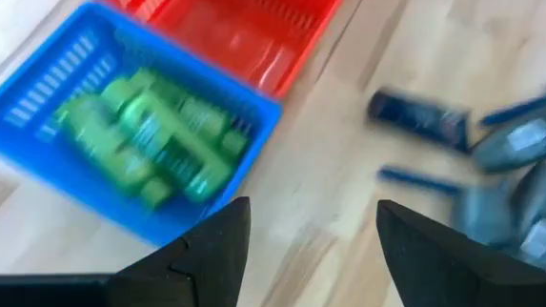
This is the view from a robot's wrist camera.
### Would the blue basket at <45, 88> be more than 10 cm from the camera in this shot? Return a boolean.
True

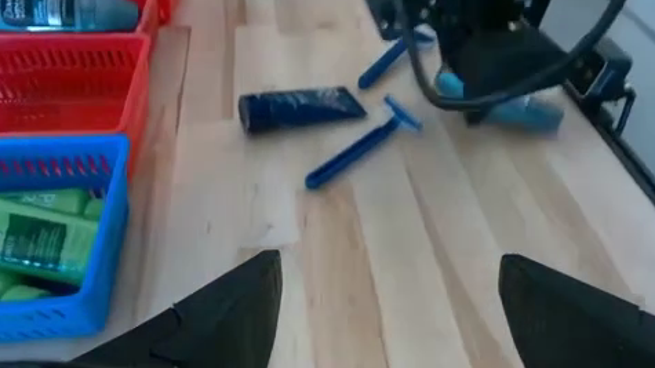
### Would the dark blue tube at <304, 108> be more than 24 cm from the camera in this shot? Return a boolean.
True

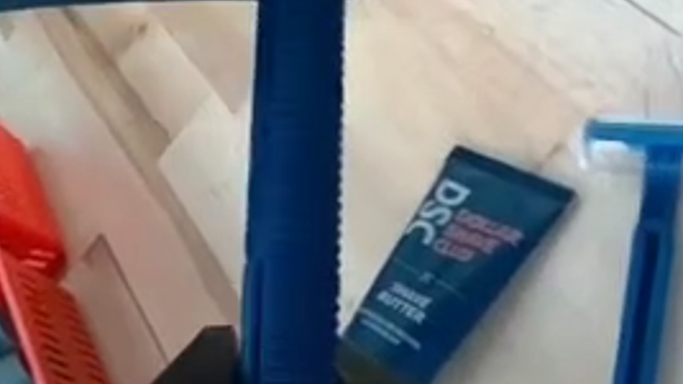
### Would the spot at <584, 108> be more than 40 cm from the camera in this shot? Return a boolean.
False

